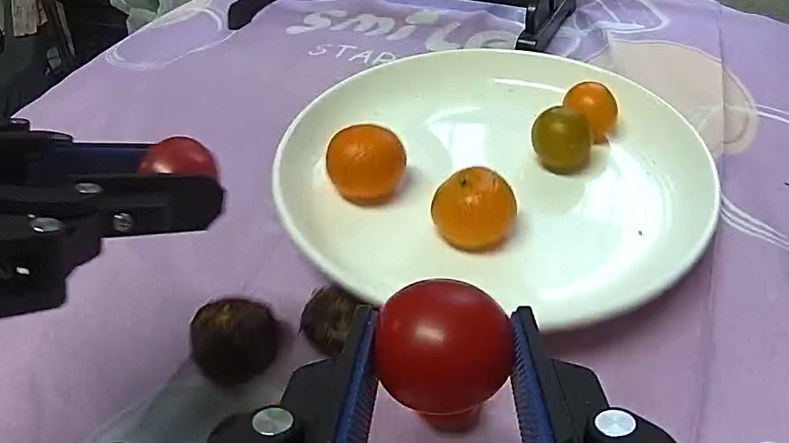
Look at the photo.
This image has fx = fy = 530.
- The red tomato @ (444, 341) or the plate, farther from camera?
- the plate
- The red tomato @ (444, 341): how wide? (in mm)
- around 29 mm
